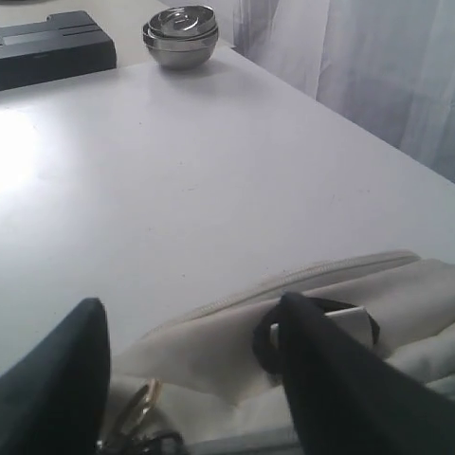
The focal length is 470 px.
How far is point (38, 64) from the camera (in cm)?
85.1
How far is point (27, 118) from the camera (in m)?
0.753
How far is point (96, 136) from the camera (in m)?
0.702
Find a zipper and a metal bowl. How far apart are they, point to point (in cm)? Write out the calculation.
Zipper: at (403, 255), depth: about 23.6 cm
Metal bowl: at (181, 23), depth: about 86.1 cm
Gap in the image plane: about 38.0 cm
Depth gap = 86.1 - 23.6 = 62.5 cm
Straight-line distance = sqrt(gap in the image plane^2 + depth gap^2) = sqrt(38.0^2 + 62.5^2) = 73.1 cm
